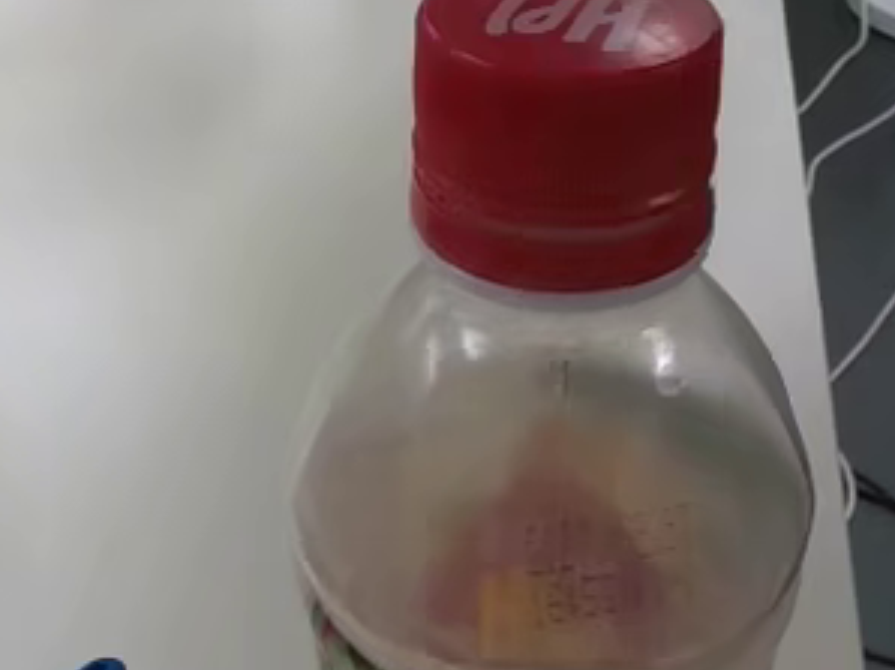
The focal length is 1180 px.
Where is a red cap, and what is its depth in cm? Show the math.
Position in the image: (551, 124)
Edge pixels: (417, 120), (714, 126)
Apparent size = sqrt((714 - 417)**2 + (126 - 120)**2) = 297 px
True size ~ 2.8 cm
Depth = focal length * true size / apparent size = 1180 * 2.8 / 297 = 11.1 cm
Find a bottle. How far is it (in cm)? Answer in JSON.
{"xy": [551, 551], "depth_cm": 12.7}
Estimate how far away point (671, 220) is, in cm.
11.4
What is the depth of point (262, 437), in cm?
36.9
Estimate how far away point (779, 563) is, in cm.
13.8
